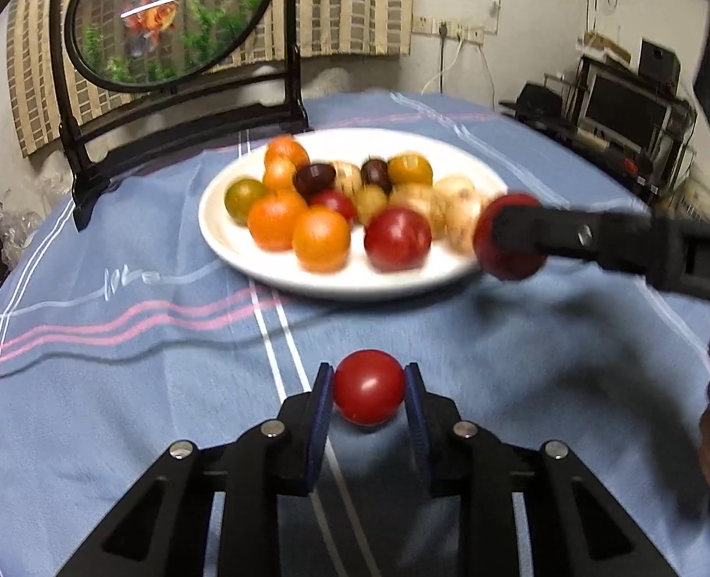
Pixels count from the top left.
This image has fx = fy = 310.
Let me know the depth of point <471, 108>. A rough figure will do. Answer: Approx. 0.51 m
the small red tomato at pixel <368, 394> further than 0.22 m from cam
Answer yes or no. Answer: No
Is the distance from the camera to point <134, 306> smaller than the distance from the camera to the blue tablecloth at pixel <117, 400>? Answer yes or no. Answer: No
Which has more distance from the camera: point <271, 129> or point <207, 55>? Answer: Point <271, 129>
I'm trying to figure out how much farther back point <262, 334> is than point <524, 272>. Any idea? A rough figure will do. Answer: Approx. 0.06 m
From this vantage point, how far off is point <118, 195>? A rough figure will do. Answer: Approx. 0.32 m
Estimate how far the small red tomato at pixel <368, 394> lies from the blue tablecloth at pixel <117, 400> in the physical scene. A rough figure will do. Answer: Approx. 0.15 m
